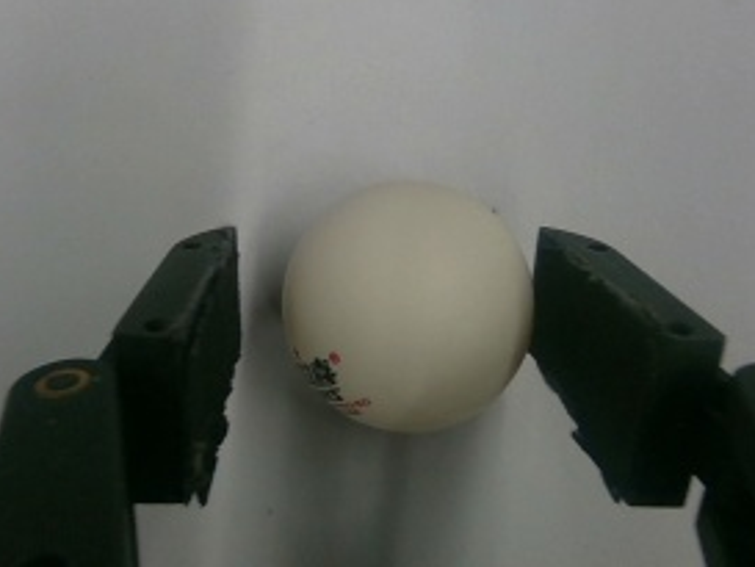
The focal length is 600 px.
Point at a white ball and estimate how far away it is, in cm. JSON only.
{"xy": [405, 294], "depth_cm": 8.4}
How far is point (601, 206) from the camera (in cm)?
12.3
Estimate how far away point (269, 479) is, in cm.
11.9
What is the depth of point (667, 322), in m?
0.07
